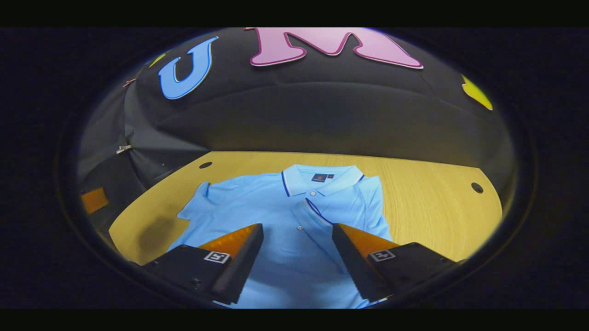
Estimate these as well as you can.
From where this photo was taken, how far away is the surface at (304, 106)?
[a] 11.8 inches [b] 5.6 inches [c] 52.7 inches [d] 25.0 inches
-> [a] 11.8 inches
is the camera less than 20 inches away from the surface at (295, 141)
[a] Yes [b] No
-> [a] Yes
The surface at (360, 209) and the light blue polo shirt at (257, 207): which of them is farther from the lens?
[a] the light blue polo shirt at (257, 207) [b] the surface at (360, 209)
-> [a] the light blue polo shirt at (257, 207)
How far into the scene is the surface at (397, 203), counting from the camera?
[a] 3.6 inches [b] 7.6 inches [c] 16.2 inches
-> [b] 7.6 inches
